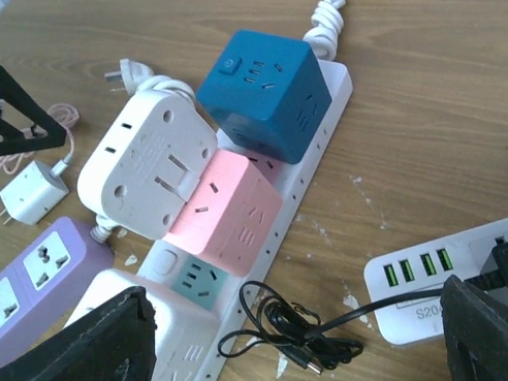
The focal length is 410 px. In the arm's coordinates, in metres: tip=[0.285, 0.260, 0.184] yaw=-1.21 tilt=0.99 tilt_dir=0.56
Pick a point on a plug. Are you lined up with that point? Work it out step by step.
Plug: at (34, 191)
Going straight down, the gripper lands at: (380, 356)
Error right in the image ≈ -0.280 m
Error up in the image ≈ 0.133 m
Image right, in the arm's axes = (cos(yaw), sin(yaw)) = (cos(-1.21), sin(-1.21)) = (0.353, -0.936)
Image up, in the arm's axes = (-sin(yaw), cos(yaw)) = (0.936, 0.353)
Move = error right * image right + error up * image up = -0.280 * (0.353, -0.936) + 0.133 * (0.936, 0.353) = (0.026, 0.309) m
Goal = tip + move = (0.285, 0.260) + (0.026, 0.309) = (0.311, 0.569) m
Length of the move = sqrt(0.026^2 + 0.309^2) = 0.310 m
Lined up (within 0.02 m)? 0.310 >= 0.02, so no
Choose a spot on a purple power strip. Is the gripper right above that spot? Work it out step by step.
Purple power strip: at (45, 281)
Going straight down, the gripper lands at: (380, 356)
Error right in the image ≈ -0.237 m
Error up in the image ≈ 0.053 m
Image right, in the arm's axes = (cos(yaw), sin(yaw)) = (cos(-1.21), sin(-1.21)) = (0.353, -0.936)
Image up, in the arm's axes = (-sin(yaw), cos(yaw)) = (0.936, 0.353)
Move = error right * image right + error up * image up = -0.237 * (0.353, -0.936) + 0.053 * (0.936, 0.353) = (-0.034, 0.241) m
Goal = tip + move = (0.285, 0.260) + (-0.034, 0.241) = (0.251, 0.501) m
Length of the move = sqrt((-0.034)^2 + 0.241^2) = 0.243 m
Lined up (within 0.02 m)? 0.243 >= 0.02, so no
